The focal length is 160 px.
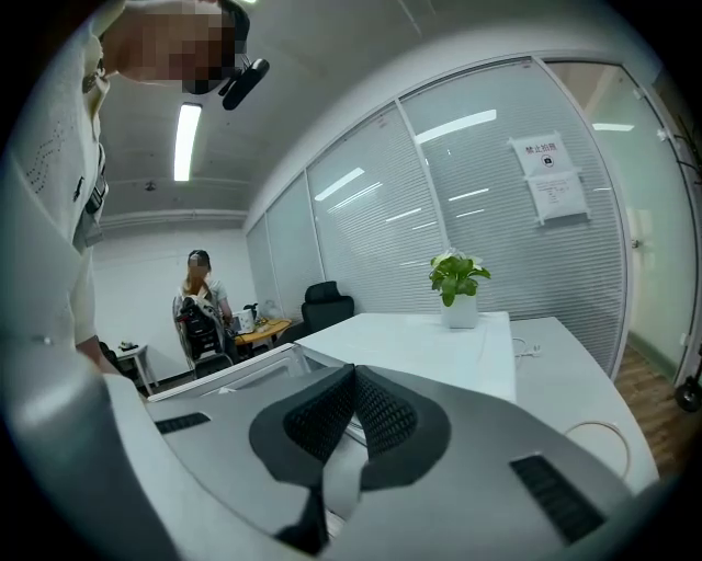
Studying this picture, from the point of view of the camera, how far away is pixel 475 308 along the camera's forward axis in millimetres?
252

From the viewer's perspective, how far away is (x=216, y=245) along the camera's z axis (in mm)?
2671

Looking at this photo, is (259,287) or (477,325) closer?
(477,325)

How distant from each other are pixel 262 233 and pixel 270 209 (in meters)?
0.466

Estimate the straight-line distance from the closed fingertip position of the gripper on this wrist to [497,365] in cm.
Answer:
19.4

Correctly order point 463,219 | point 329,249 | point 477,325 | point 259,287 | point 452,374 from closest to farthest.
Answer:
point 452,374 < point 477,325 < point 463,219 < point 329,249 < point 259,287

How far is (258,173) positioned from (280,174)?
35.97 inches

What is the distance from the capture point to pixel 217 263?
105.28 inches

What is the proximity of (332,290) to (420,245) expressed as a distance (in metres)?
0.787

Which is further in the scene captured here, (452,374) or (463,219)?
(463,219)

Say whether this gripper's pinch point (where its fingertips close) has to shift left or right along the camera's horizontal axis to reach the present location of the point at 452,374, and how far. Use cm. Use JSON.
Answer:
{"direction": "right", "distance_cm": 12.5}

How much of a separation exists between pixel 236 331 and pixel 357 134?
2.381 metres

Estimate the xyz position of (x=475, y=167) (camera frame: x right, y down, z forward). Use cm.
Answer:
(68.8, -67.6, 71.2)

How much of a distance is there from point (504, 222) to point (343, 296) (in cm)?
123.1

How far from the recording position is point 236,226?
293.4cm

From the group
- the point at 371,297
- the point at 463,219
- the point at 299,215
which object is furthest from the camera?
the point at 299,215

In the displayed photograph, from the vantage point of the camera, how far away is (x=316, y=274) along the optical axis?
5.612 feet

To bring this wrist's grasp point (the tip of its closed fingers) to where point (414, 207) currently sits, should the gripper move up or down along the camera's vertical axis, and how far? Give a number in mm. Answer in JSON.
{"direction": "up", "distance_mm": 555}

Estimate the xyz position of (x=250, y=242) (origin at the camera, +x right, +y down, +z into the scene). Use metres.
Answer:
(-2.062, -0.818, 2.885)

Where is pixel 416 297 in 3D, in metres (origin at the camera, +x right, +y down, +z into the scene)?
(0.411, 0.090, 1.089)

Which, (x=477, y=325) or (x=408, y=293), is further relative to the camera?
(x=408, y=293)

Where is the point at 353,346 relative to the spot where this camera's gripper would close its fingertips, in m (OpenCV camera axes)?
(0.003, 0.074, 0.216)

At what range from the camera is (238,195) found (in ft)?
9.539

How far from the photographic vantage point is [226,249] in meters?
2.798

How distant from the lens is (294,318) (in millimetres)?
2179

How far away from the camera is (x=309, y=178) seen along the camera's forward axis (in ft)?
5.128

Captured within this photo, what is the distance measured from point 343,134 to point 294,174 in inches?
31.21
